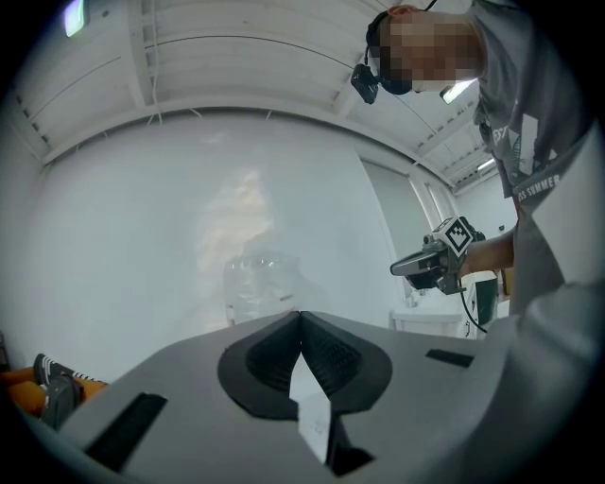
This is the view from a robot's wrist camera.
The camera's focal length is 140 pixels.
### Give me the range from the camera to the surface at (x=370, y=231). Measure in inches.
approx. 39 in

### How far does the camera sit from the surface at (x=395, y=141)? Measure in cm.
approx. 141 cm

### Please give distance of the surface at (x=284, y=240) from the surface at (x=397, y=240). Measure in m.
approx. 1.14 m

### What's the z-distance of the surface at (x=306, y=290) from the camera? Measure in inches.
approx. 28 in

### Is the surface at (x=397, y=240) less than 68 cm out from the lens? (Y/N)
N

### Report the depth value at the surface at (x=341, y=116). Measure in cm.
approx. 106 cm

